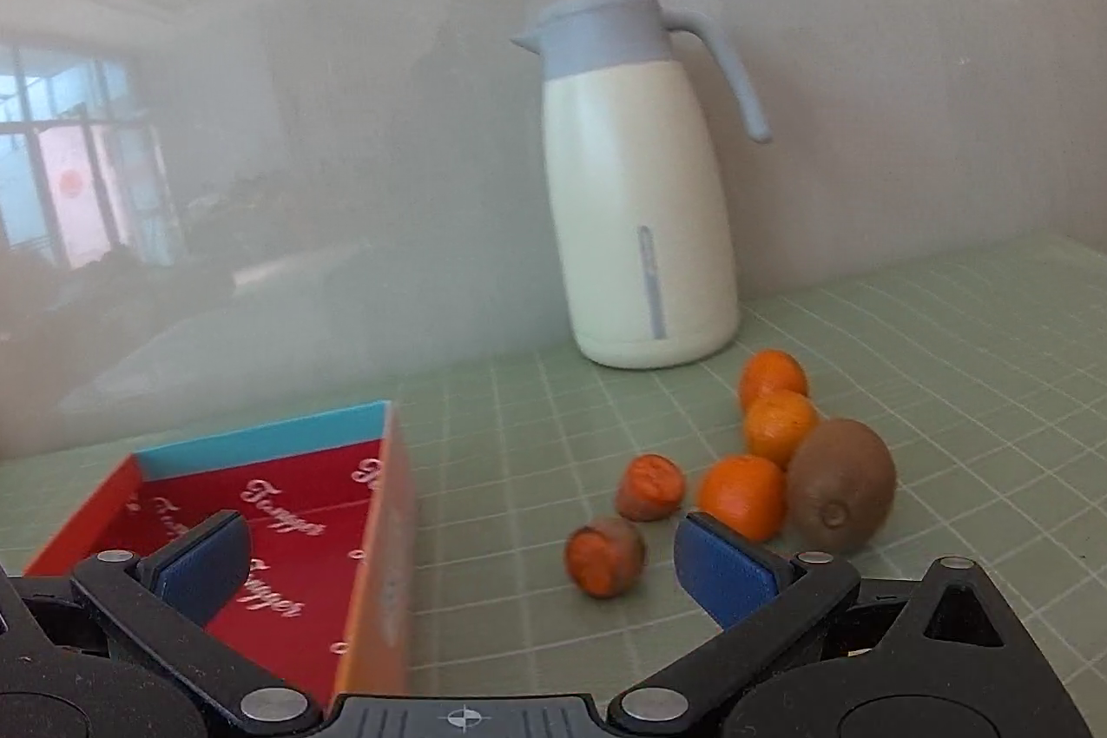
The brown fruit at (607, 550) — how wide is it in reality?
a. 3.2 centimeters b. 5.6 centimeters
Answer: a
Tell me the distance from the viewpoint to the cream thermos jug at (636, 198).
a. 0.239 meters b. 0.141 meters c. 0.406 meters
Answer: c
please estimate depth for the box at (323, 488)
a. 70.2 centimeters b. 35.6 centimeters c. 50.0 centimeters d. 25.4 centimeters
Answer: b
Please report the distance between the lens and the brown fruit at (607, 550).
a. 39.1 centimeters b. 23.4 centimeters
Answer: b
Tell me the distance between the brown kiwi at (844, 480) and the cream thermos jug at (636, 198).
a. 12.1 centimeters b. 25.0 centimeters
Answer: b
